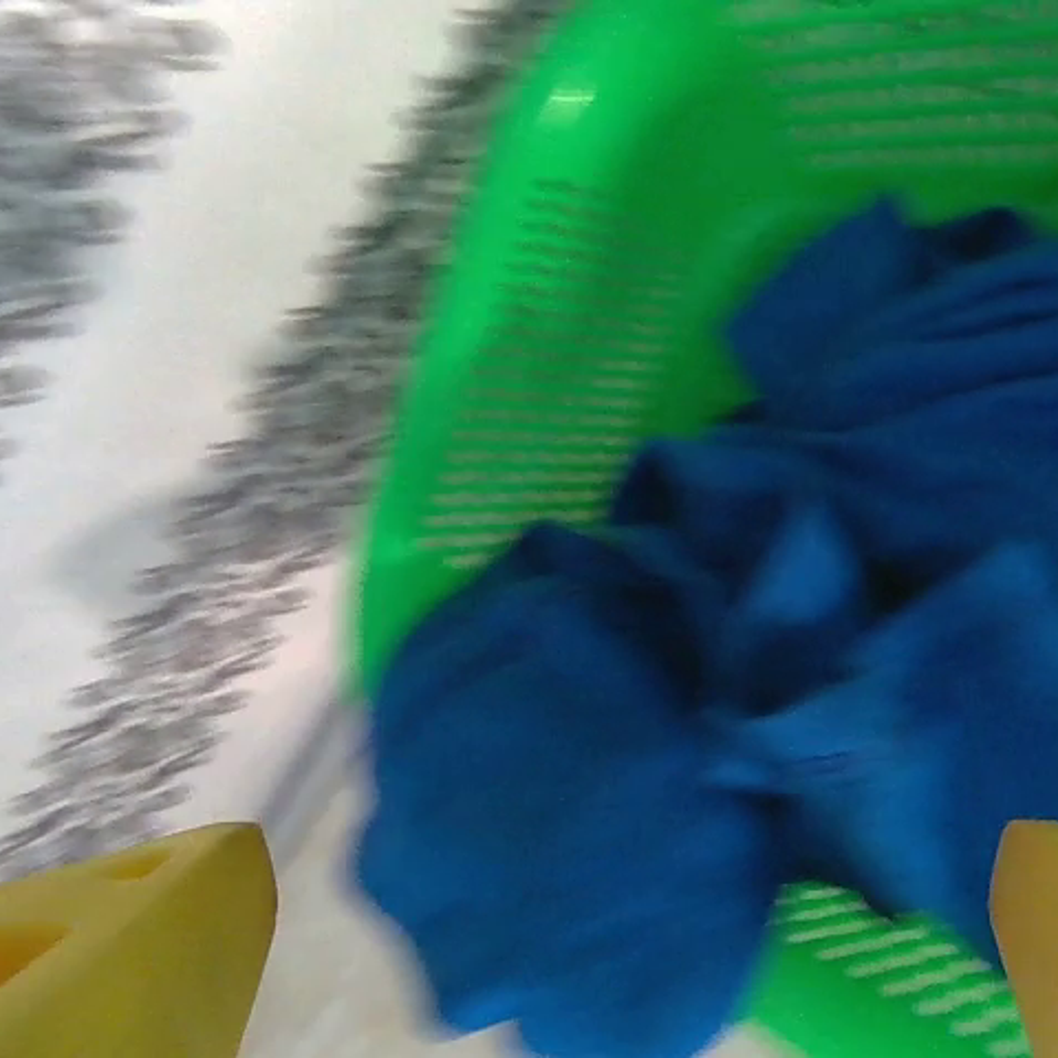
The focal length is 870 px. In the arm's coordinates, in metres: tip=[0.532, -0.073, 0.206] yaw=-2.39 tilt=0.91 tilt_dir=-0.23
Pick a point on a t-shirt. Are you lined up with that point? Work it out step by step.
T-shirt: pixel (915, 574)
Spot straight below the gripper: (912, 823)
Gap right in the image ≈ 0.003 m
Gap up in the image ≈ 0.051 m
Image right, in the arm's axes = (cos(yaw), sin(yaw)) = (cos(-2.39), sin(-2.39)) = (-0.731, -0.683)
Image up, in the arm's axes = (-sin(yaw), cos(yaw)) = (0.683, -0.731)
Move = gap right × image right + gap up × image up = 0.003 × (-0.731, -0.683) + 0.051 × (0.683, -0.731) = (0.033, -0.039) m
Target = tip + move = (0.532, -0.073) + (0.033, -0.039) = (0.565, -0.112) m
Distance to move = √(0.033² + (-0.039)²) = 0.051 m
Lined up (within 0.02 m)? 0.051 ≥ 0.02, so no
